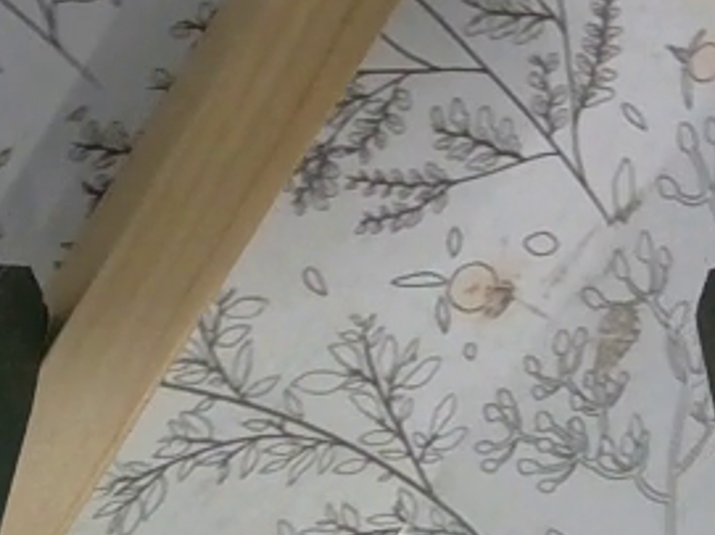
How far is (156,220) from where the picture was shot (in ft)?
0.506

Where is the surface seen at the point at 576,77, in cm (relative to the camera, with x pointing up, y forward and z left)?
(3.1, 18.0, -3.5)

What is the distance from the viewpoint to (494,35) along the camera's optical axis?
172 millimetres

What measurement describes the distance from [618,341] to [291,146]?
0.260ft

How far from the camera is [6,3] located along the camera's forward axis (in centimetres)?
14.6

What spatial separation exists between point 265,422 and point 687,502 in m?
0.092

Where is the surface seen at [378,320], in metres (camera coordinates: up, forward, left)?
(-0.008, 0.185, -0.004)

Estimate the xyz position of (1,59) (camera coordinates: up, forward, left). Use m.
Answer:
(0.028, 0.149, 0.047)

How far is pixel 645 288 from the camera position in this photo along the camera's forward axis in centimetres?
20.2

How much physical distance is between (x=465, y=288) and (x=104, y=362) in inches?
2.40

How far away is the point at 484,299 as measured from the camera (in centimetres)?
19.1

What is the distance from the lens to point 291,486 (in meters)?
0.192

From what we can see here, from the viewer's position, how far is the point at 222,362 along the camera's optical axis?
17.8 cm

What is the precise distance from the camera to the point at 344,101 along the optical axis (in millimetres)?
167

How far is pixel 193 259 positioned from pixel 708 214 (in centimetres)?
9.5

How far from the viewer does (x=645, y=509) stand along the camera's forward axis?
224 millimetres
